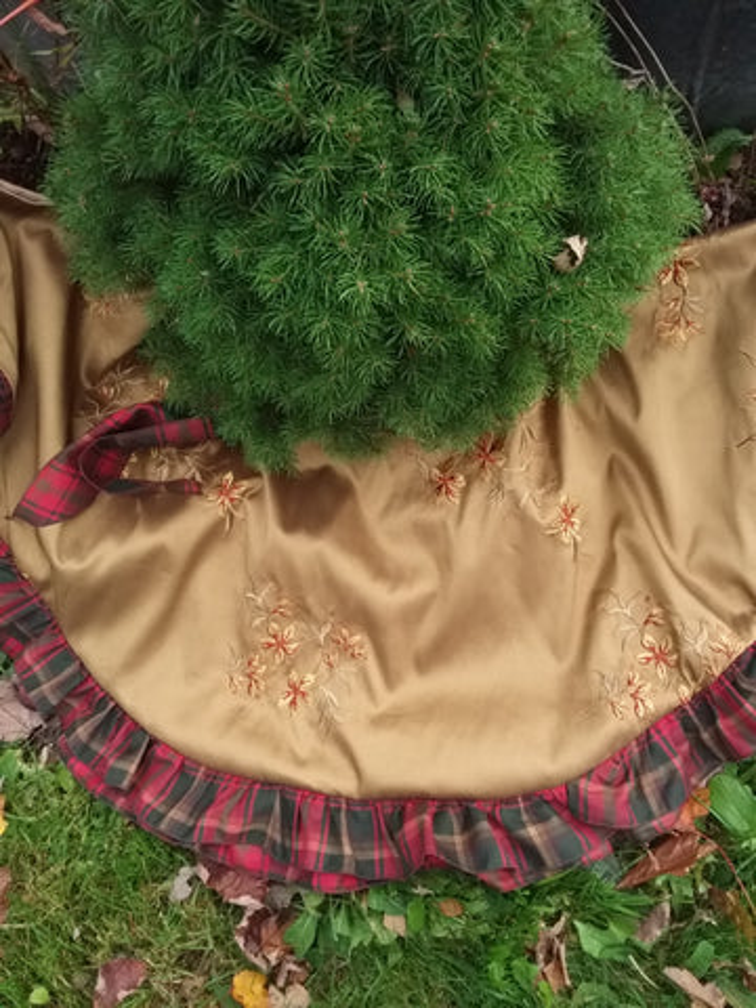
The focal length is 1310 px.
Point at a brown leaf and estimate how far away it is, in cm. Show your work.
Location: (668, 857)
Edges: (618, 885), (712, 841)
Size in the image = √((712 − 618)² + (885 − 841)²) = 104 px
Actual size ≈ 9.2 cm
Distance = focal length × actual size / size in the image = 1310 × 9.2 / 104 = 115.9 cm
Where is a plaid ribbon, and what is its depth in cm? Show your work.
Location: (108, 463)
Edges: (13, 513), (208, 421)
Size in the image = √((208 − 13)² + (513 − 421)²) = 216 px
Actual size ≈ 18.6 cm
Distance = focal length × actual size / size in the image = 1310 × 18.6 / 216 = 112.8 cm
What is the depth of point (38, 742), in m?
1.233
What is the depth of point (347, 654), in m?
1.137
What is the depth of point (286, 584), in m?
1.155
